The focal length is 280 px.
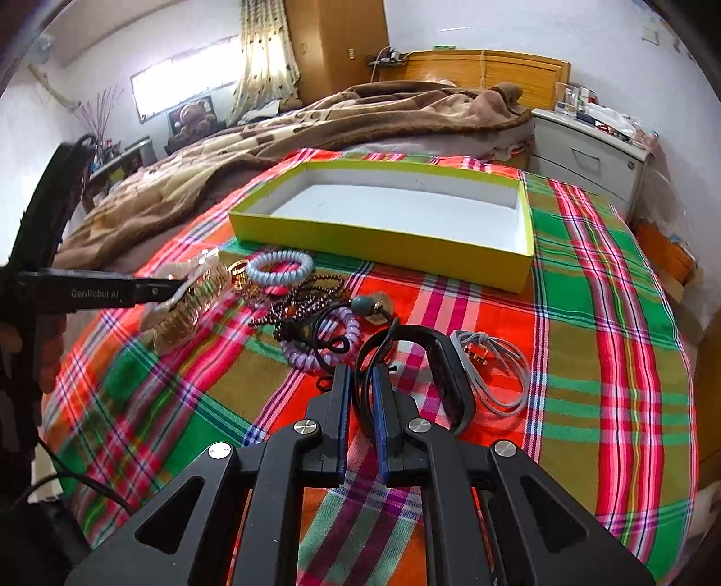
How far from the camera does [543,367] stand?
0.448 feet

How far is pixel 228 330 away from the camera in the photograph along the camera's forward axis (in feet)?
0.613

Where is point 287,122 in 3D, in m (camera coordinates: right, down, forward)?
(-0.312, -0.791, 1.005)

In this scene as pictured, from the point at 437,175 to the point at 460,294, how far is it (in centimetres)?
17.2

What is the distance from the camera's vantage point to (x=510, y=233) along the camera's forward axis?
0.747ft

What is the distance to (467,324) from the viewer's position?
0.167 m

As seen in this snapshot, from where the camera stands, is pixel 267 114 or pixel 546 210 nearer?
pixel 546 210

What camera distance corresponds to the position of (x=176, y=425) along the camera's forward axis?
5.26 inches

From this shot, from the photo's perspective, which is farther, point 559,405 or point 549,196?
point 549,196

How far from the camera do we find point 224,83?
5.531 feet

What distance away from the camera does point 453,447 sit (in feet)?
0.205

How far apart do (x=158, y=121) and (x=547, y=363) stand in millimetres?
2924

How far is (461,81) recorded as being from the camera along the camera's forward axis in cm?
108.9

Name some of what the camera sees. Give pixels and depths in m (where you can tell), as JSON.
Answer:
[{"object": "black wristband", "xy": [451, 374], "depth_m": 0.115}, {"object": "lilac spiral tie", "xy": [311, 356]}, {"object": "grey cord bracelet", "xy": [500, 374]}]

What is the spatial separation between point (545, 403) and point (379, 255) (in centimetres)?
15.7

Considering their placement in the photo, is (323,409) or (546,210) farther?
(546,210)

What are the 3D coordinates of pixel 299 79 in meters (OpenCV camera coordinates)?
(-0.545, -2.047, 1.895)

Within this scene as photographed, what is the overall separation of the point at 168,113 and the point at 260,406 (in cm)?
280.9
